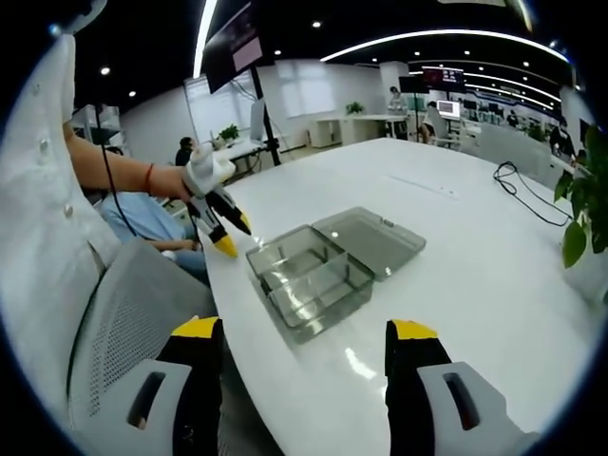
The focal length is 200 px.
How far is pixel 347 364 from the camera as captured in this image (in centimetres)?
17.9

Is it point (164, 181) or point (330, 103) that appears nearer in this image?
point (164, 181)

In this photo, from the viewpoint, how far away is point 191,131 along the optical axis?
394.1 centimetres

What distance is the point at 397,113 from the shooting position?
3.330 meters

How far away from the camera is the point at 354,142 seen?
358.6 cm

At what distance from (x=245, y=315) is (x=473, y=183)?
2.304ft

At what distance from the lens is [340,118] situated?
3609 millimetres

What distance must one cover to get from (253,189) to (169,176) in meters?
0.418

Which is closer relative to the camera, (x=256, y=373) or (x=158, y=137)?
(x=256, y=373)

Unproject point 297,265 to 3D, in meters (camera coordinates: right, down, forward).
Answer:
(-0.011, 0.053, 0.325)

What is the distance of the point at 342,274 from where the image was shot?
0.273 meters

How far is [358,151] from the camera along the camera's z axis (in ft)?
3.008

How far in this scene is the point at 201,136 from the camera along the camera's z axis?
4094 millimetres

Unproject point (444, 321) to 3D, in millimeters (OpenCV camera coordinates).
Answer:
(170, 108, 184)

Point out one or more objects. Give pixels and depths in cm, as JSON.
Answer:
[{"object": "open box", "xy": [319, 275], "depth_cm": 25.1}, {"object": "white table", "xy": [456, 219], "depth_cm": 33.6}]

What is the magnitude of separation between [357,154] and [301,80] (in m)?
5.086

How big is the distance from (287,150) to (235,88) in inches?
87.35

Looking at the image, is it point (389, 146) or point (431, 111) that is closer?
point (389, 146)
